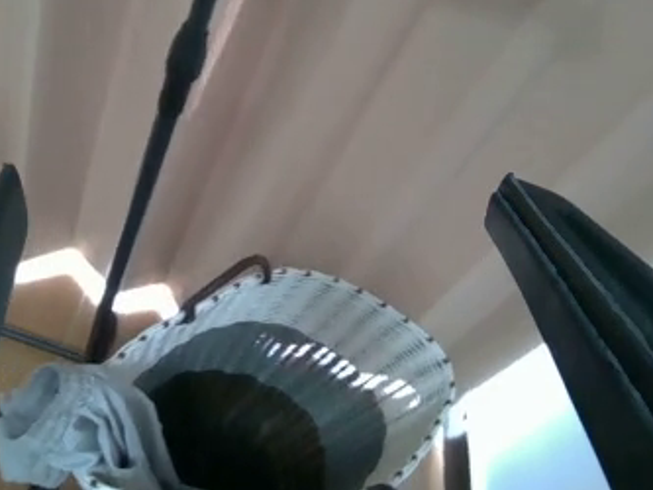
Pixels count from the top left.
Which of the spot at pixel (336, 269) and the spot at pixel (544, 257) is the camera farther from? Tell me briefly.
The spot at pixel (336, 269) lies farther out.
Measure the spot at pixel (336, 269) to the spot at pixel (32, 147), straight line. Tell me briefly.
roughly 56.4 cm
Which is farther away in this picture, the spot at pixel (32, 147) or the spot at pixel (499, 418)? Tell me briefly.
The spot at pixel (499, 418) is the farther one.
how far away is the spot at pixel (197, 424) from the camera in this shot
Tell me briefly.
105.7 cm or so.
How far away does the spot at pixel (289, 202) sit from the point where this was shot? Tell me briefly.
102.0 cm, roughly.
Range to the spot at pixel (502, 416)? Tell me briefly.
The depth is 123.4 cm.
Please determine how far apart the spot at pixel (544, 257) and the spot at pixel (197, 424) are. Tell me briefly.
~96.3 cm
